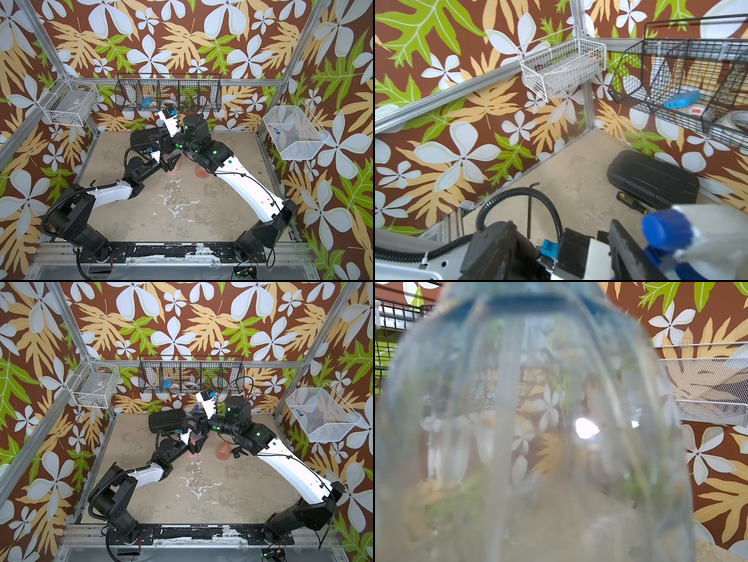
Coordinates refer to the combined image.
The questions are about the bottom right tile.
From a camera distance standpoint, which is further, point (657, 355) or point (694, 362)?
point (657, 355)

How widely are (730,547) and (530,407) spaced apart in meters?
0.681

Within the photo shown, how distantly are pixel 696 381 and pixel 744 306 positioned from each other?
157 millimetres

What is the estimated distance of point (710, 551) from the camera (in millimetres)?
502

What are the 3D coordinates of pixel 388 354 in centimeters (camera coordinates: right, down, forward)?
(-27.2, -9.8, 36.9)

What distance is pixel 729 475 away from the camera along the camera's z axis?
0.553m

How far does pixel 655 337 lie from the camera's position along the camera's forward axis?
2.050 ft

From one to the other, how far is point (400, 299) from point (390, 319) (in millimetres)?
50

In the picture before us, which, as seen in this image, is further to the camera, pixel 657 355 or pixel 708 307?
pixel 657 355

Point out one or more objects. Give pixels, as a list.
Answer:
- clear bluish spray bottle (525, 463)

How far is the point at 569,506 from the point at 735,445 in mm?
571

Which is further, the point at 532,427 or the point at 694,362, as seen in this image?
the point at 694,362

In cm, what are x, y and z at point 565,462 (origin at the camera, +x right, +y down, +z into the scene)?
(0.3, 2.5, 14.9)

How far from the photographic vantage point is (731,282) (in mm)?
519

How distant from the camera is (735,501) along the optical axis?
1.806ft

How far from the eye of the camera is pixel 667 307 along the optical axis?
1.969ft

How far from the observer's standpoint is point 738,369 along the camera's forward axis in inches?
20.42

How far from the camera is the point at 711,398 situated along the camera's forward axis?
0.550 meters
